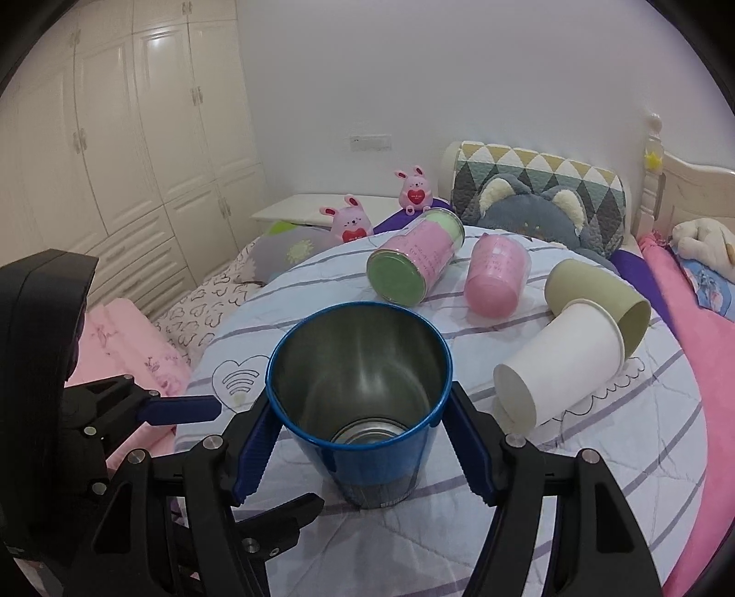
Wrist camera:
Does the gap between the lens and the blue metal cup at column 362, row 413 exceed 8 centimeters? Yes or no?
Yes.
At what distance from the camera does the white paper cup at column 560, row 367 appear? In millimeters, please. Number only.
139
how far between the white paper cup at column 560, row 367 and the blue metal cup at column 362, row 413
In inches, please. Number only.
4.7
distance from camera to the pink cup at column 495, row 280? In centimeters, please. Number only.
22.9
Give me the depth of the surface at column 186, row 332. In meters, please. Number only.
0.994
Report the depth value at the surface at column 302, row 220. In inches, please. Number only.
50.0
